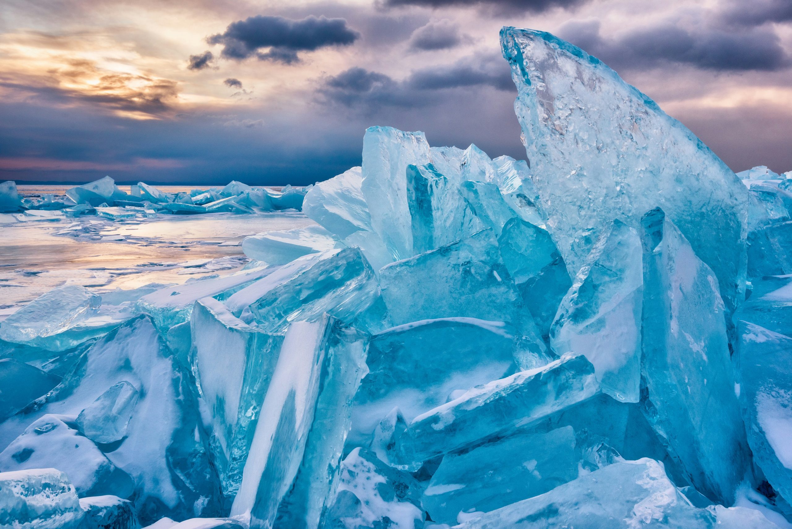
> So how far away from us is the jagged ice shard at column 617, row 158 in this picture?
It's 2.34 m away.
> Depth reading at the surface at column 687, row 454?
About 1.71 m.
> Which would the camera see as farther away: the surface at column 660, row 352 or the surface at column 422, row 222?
It would be the surface at column 422, row 222.
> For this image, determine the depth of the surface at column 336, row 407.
1.60 m or so.
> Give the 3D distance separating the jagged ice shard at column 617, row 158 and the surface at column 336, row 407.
Straight line: 1.62 m.
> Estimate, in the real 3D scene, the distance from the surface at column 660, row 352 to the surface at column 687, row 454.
Roughly 0.32 m.
